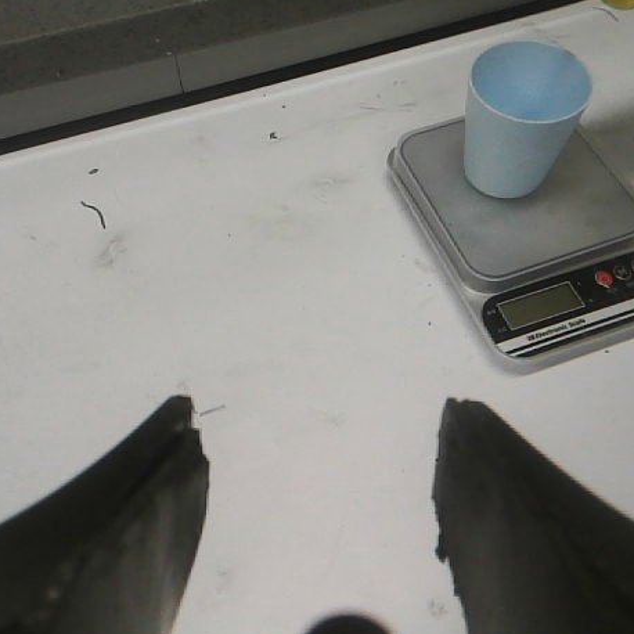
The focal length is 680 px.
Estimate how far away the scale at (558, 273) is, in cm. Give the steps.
Actual size ≈ 14.3 cm
Edge pixels: (453, 281), (617, 178)
Size in the image = √((617 - 453)² + (281 - 178)²) = 194 px
Distance from the camera = focal length × actual size / size in the image = 680 × 14.3 / 194 = 50.1 cm
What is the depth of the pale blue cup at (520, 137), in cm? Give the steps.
Actual size ≈ 9.9 cm
Edge pixels: (511, 196), (537, 42)
Size in the image = √((537 - 511)² + (196 - 42)²) = 156 px
Distance from the camera = focal length × actual size / size in the image = 680 × 9.9 / 156 = 43.2 cm
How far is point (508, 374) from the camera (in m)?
0.440
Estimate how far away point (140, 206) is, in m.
0.522
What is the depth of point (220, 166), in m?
0.546
